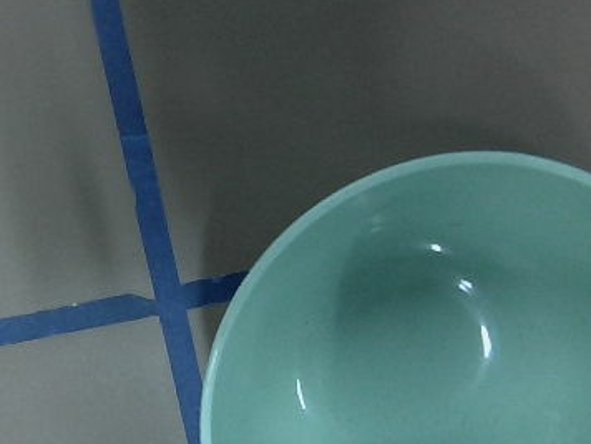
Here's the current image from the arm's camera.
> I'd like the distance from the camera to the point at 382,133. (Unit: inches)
10.9 in or so.
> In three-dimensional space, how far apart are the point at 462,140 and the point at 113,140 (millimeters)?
Somewhere around 122 mm.
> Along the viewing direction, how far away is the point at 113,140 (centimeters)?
27.0 cm from the camera.
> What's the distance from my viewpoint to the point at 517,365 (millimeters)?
277 mm or so.
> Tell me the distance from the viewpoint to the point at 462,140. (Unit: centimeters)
Maybe 28.0 cm.
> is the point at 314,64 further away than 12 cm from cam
yes
